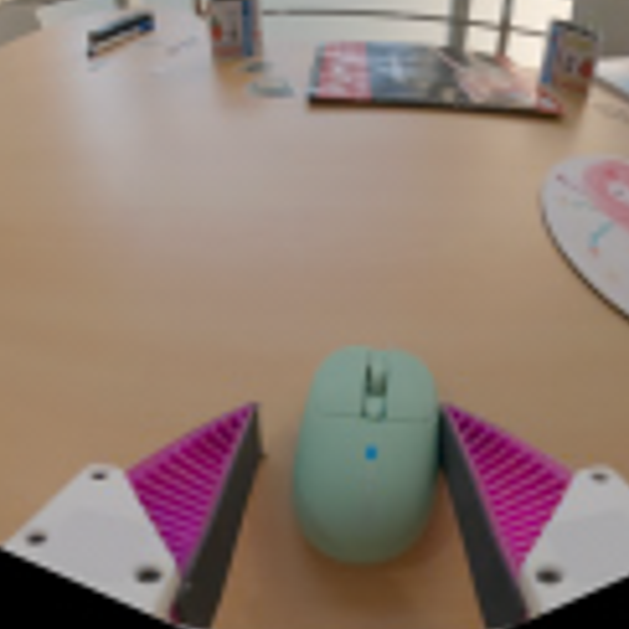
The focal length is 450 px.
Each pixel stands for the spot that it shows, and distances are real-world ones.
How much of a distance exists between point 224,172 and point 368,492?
0.28 meters

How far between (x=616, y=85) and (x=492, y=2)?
1.38m

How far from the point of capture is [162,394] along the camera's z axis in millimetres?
222

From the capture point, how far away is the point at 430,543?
0.17 m

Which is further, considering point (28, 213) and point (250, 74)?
point (250, 74)

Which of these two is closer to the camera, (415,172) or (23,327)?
(23,327)

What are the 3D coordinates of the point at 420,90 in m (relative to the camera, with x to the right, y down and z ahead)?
(0.111, -0.235, 0.425)

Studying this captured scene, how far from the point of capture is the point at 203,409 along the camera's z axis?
21.7 centimetres

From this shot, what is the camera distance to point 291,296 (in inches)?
10.31

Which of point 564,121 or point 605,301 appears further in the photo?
point 564,121

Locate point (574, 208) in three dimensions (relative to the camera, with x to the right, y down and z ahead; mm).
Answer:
(200, -76, 300)

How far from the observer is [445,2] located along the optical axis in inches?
58.13

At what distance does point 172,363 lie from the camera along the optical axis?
0.23m

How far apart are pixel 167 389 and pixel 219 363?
31 mm

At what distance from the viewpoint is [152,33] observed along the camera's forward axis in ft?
2.12

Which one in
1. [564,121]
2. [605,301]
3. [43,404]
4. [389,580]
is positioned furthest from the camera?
[564,121]

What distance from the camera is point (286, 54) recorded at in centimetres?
52.0

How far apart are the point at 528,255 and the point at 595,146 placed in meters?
0.21

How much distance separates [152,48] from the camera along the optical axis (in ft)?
1.91

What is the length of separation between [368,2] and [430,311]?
1.82 metres

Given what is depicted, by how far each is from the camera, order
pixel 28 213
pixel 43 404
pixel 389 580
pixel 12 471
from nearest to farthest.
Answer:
pixel 389 580 < pixel 12 471 < pixel 43 404 < pixel 28 213

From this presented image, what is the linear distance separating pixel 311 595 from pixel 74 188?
35.3cm

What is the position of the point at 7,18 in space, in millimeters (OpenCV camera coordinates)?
(-1124, -965, 1026)
